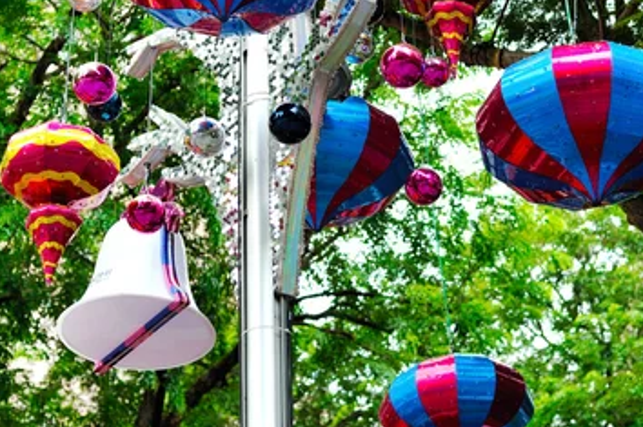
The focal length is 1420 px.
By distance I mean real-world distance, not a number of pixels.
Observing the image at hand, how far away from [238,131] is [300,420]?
32.7 ft

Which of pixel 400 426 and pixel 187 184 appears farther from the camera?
pixel 400 426

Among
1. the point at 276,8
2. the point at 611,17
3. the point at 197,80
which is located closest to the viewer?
the point at 276,8

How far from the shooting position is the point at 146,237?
4647 millimetres

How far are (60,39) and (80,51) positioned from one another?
0.19 m

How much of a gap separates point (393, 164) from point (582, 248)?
12.5 metres

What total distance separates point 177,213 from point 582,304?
12.9m

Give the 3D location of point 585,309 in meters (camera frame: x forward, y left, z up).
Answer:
(17.12, -3.21, -1.17)

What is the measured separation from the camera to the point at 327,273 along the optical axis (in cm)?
1356

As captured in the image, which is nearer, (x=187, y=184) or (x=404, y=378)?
(x=187, y=184)

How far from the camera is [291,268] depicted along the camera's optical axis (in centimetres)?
434

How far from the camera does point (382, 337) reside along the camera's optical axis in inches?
539

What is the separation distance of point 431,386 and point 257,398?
1.65m

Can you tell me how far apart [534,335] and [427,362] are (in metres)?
10.8

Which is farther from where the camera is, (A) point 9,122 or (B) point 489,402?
(A) point 9,122

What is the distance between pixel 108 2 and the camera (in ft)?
37.6

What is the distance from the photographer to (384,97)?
14141 mm

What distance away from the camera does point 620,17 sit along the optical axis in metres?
8.96

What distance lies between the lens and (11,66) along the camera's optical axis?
12.7 meters

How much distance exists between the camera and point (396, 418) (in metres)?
5.83

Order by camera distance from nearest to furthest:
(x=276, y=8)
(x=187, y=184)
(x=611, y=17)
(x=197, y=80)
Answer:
(x=276, y=8), (x=187, y=184), (x=611, y=17), (x=197, y=80)

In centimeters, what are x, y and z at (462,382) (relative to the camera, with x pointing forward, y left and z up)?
(562, -56, -67)

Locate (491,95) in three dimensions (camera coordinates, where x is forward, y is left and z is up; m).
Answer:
(4.53, -0.55, 0.38)
